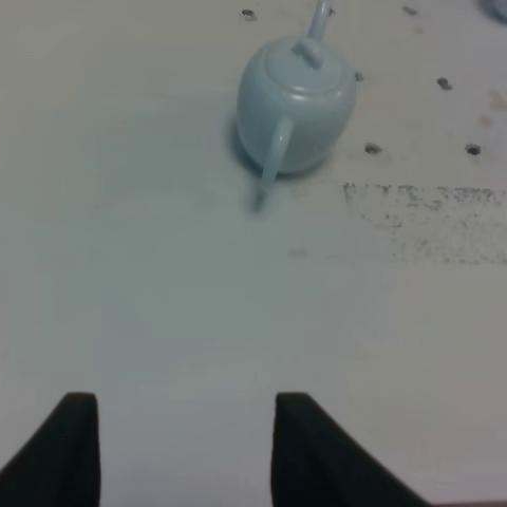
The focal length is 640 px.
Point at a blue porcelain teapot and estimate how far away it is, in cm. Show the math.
Position in the image: (296, 100)
Edge pixels: (254, 55), (330, 149)
Size in the image = √((330 − 254)² + (149 − 55)²) = 121 px
True size ≈ 7.0 cm
Depth = focal length × true size / size in the image = 640 × 7.0 / 121 = 37.0 cm
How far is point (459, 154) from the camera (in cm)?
41.2
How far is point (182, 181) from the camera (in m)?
0.401
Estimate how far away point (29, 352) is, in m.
0.339
